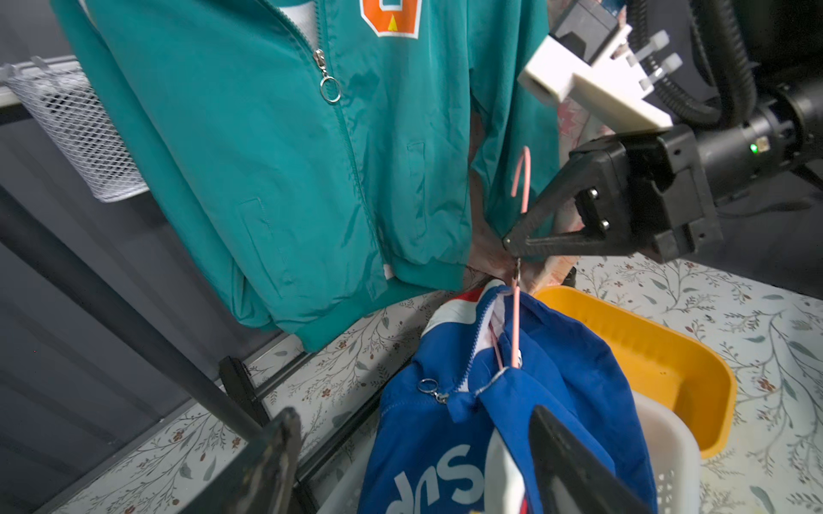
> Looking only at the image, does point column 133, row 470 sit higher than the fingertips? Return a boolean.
False
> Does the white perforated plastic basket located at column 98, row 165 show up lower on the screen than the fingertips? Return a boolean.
False
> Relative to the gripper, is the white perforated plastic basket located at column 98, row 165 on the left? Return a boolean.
True
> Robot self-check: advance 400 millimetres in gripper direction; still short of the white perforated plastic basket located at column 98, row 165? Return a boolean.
False
